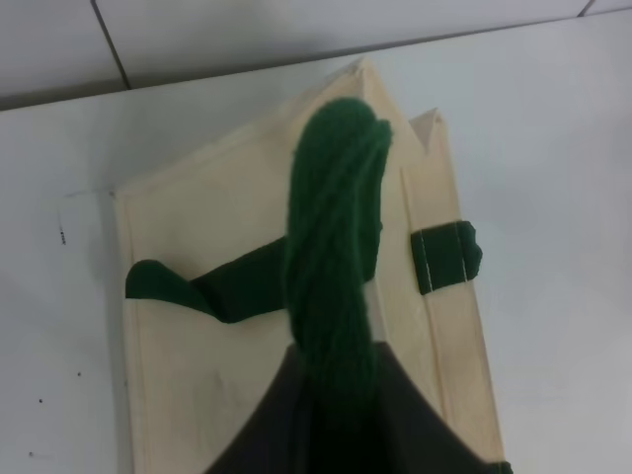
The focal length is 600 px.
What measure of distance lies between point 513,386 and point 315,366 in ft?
1.241

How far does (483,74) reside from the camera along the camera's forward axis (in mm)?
503

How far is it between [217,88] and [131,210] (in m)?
0.121

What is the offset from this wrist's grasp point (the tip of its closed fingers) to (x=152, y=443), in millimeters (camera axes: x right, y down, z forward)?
(-120, 110, 292)

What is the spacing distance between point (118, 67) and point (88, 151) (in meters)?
0.078

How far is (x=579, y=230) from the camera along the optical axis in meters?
0.471

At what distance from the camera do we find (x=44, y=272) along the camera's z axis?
0.447 meters

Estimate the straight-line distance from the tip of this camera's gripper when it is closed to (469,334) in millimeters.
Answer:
322

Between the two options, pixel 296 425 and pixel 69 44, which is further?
pixel 69 44

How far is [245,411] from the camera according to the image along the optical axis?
399 mm

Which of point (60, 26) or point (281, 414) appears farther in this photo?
point (60, 26)

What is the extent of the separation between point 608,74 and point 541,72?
0.059m

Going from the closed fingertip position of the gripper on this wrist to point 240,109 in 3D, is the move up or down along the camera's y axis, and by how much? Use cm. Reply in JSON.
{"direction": "up", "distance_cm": 13.7}

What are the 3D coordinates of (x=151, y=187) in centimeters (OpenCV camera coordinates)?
(-13.0, -4.1, 45.8)

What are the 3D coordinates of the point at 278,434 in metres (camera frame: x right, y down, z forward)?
(-0.006, 0.028, 0.087)

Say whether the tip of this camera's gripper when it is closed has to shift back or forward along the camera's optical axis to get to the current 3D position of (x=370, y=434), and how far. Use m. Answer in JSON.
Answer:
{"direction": "back", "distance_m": 0.027}

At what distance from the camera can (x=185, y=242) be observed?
0.439 metres

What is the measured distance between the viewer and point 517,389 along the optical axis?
1.427ft

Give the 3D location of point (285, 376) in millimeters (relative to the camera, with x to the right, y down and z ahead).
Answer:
(-6, 24, 104)

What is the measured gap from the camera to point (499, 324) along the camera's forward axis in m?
0.444

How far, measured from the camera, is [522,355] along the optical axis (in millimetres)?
441

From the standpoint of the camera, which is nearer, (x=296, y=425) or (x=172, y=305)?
(x=296, y=425)

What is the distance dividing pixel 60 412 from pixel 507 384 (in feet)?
1.045

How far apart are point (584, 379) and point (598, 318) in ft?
0.157

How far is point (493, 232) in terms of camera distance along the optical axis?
1.521ft
